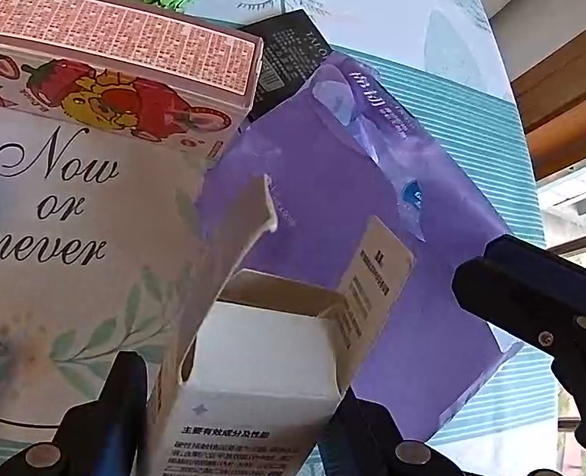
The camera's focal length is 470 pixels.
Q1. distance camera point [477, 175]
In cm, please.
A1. Relative to the camera, point [477, 175] sits at a depth of 29 centimeters.

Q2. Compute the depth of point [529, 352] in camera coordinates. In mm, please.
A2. Point [529, 352] sits 276 millimeters from the camera.

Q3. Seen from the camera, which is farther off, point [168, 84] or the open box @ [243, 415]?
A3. Checking point [168, 84] against the open box @ [243, 415], the farther from the camera turns out to be point [168, 84].

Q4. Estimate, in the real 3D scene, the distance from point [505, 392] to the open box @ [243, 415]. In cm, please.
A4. The direct distance between point [505, 392] and the open box @ [243, 415] works out to 23 centimeters.

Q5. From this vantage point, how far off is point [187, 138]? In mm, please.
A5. From where the picture was taken, point [187, 138] is about 198 millimeters away.

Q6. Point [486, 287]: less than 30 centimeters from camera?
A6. yep

